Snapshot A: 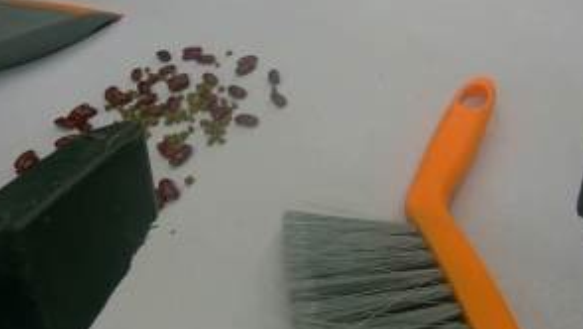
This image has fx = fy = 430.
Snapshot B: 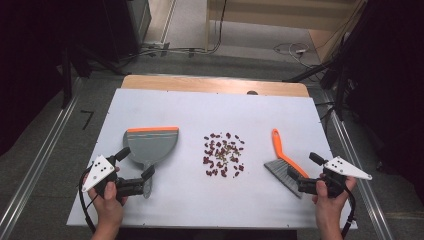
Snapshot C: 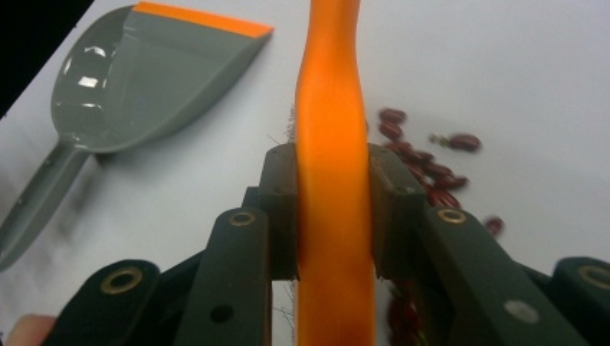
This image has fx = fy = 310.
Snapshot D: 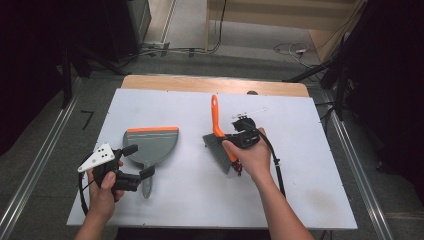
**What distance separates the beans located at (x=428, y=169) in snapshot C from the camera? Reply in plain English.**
About 0.169 m.

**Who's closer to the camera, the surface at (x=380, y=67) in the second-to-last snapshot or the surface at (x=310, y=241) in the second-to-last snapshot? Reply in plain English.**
The surface at (x=310, y=241) in the second-to-last snapshot is closer.

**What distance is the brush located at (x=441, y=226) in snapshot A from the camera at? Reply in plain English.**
Depth: 0.185 m.

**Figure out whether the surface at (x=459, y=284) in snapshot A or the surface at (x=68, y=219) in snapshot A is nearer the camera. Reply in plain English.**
The surface at (x=68, y=219) in snapshot A, by the look of it.

